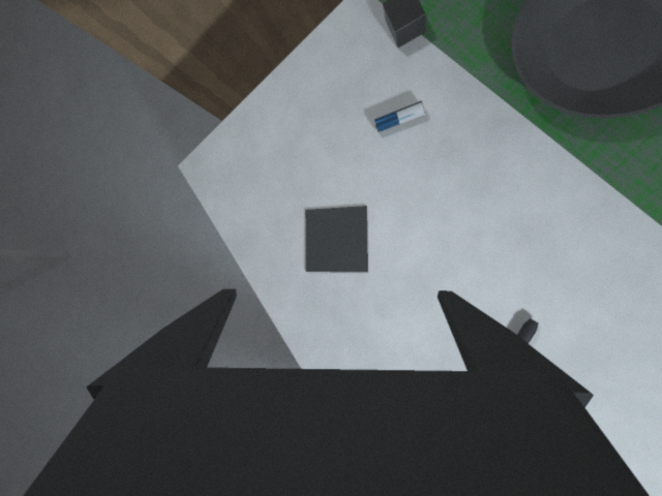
**Give me the in-plane correction for aiming the gripper at the battery. Answer in m.**
Needs 0.064 m to the right and 0.046 m up to point at the battery.

**Would a move to the left bring the gripper in line with the block located at <404, 20>? Return a boolean.**
false

**I'd like to know the vertical offset, gripper frame, from my fingers' line to the plate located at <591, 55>. Answer in m.**
0.098 m up relative to the gripper axis.

